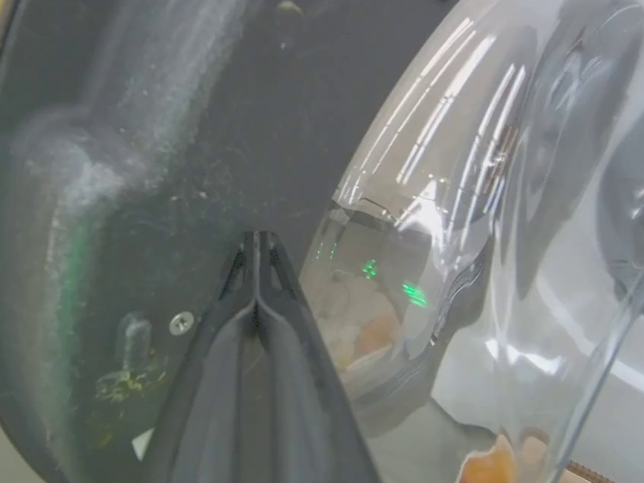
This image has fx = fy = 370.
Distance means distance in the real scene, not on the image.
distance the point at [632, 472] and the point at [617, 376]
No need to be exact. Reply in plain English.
~7 in
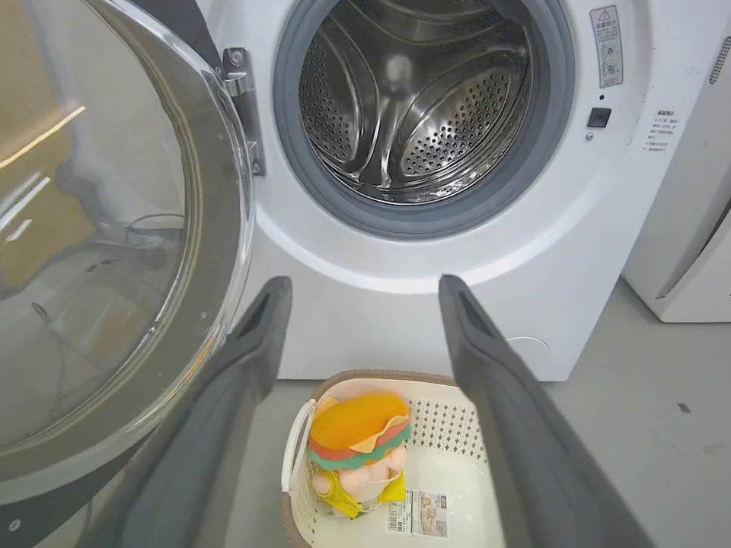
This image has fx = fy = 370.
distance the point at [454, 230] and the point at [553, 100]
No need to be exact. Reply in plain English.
~8 in
